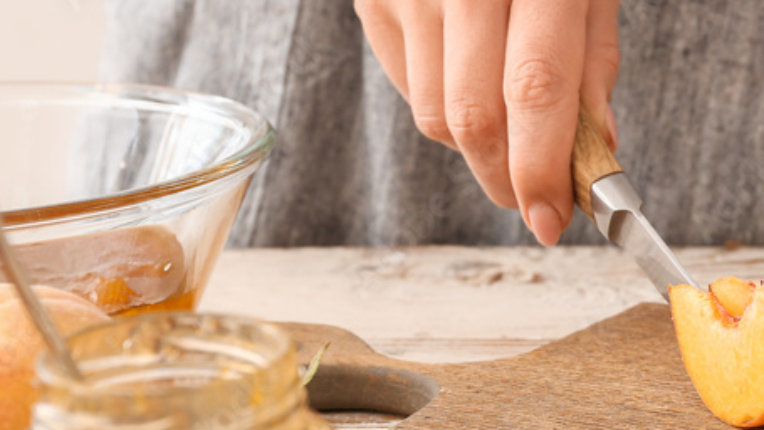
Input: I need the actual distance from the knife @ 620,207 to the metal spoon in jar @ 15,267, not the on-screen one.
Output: About 31.2 centimeters.
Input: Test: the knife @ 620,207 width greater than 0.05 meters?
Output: no
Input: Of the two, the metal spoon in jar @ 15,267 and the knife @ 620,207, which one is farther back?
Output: The knife.
